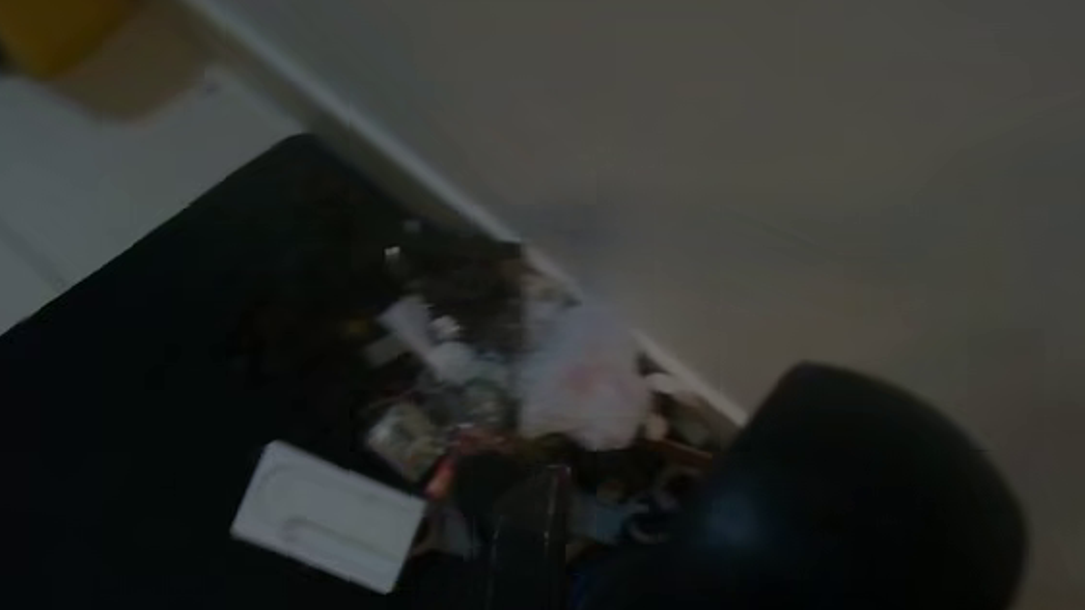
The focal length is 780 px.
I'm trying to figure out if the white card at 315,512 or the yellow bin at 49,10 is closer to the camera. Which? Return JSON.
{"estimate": "white card"}
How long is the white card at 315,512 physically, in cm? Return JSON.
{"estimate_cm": 15.9}
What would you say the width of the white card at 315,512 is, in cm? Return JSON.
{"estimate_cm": 9.2}
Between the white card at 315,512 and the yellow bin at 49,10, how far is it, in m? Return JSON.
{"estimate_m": 0.635}
